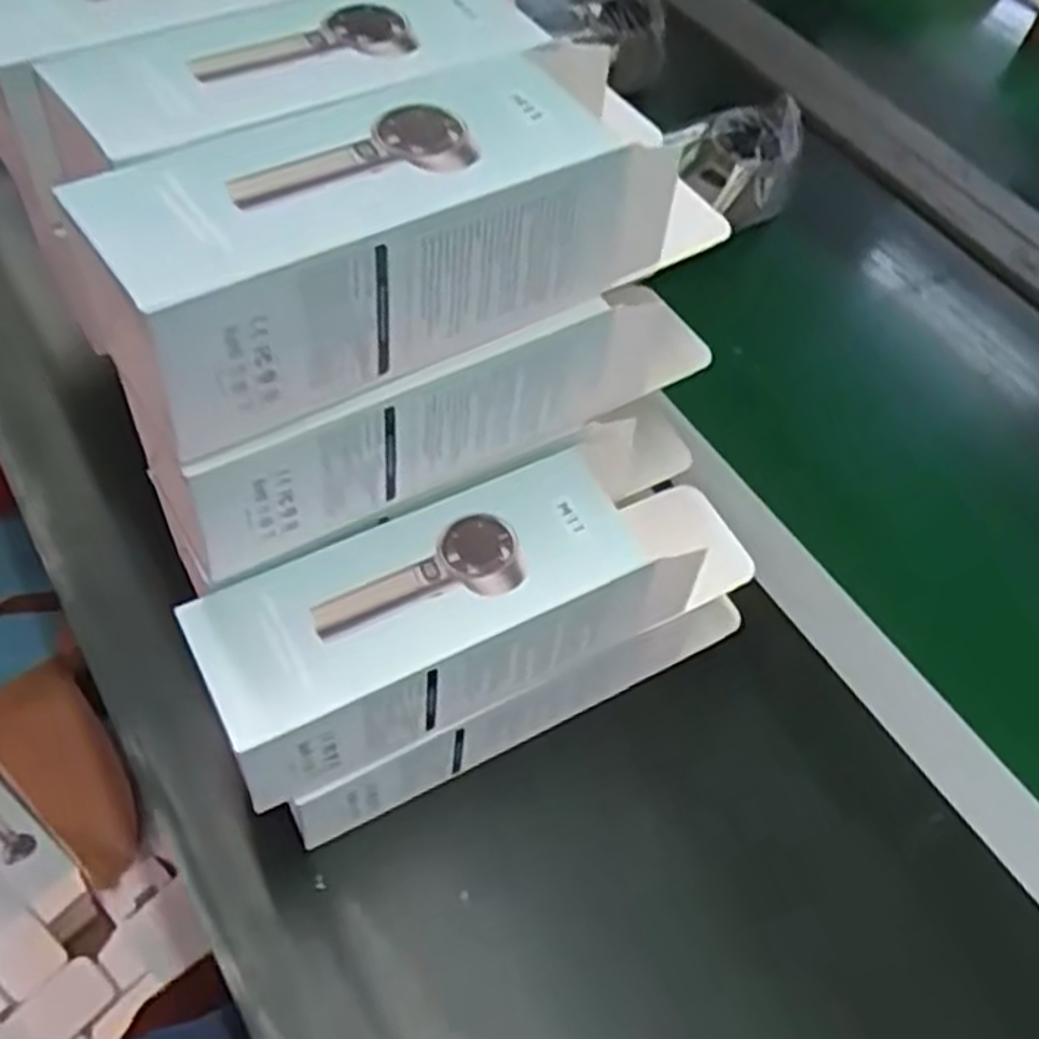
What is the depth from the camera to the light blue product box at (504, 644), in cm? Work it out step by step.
Edges: (217, 713), (696, 517)
Real span across the line of sight ≈ 20.1 cm
Span in the image = √((696 - 217)² + (713 - 517)²) = 518 px
Focal length ≈ 950 px
Depth = focal length · real span / span in the image = 950 · 20.1 / 518 = 36.9 cm
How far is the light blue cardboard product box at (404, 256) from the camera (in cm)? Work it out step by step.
Edges: (106, 333), (674, 154)
Real span across the line of sight ≈ 19.3 cm
Span in the image = √((674 - 106)² + (333 - 154)²) = 596 px
Depth = focal length · real span / span in the image = 950 · 19.3 / 596 = 30.8 cm
